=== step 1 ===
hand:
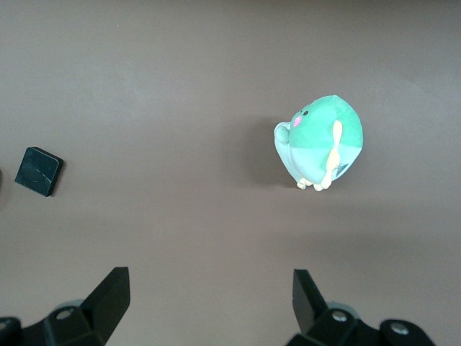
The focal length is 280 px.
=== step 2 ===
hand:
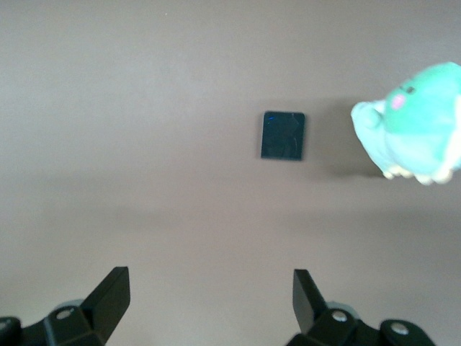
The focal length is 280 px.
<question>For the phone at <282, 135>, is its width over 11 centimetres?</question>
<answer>no</answer>
